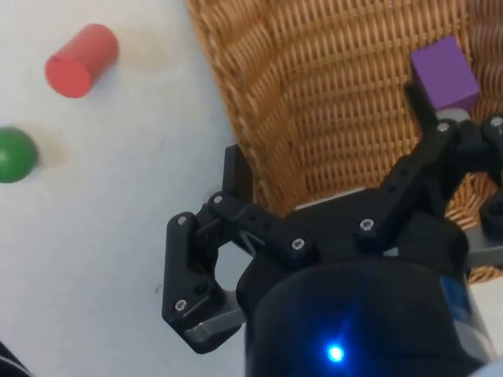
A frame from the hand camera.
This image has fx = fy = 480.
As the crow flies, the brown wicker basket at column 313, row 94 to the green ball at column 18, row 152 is 237 millimetres.
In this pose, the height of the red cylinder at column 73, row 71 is 57 millimetres.
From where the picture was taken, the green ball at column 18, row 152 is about 384 millimetres away.
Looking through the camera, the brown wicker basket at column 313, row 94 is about 340 millimetres away.
